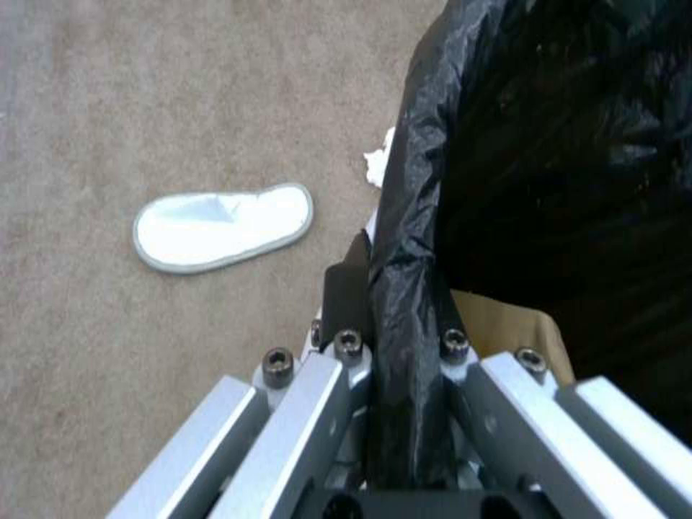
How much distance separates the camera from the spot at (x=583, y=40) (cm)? 15.9
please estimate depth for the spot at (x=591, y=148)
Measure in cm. 18.8
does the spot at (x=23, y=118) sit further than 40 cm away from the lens Yes.
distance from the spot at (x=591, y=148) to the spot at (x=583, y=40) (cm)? 4.8
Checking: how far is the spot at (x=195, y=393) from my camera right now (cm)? 45.8
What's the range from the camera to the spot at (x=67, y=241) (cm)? 53.0
